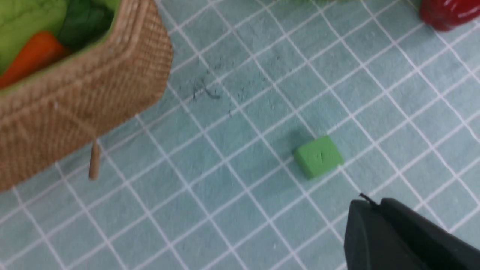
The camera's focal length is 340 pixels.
Operator: What is the position of the carrot expressed in the camera frame? Axes: x right, y down, z forward. Answer in inches.
Robot: (-7.7, -3.4, 13.1)
